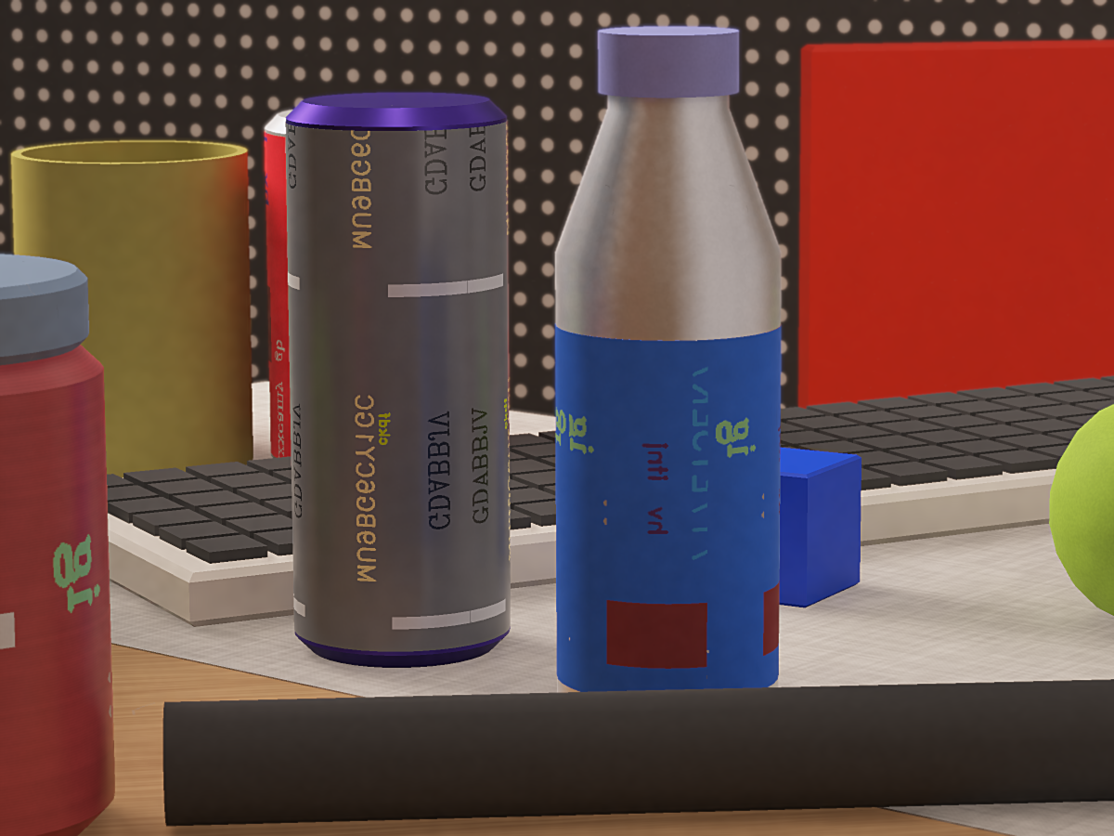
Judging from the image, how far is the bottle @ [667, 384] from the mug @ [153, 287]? My estimate is 35.7 cm.
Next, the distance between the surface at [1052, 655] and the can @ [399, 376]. Best guess: 17.3 cm.
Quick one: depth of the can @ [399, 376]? 81.5 cm or so.
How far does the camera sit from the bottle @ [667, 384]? Somewhere near 72.7 cm.
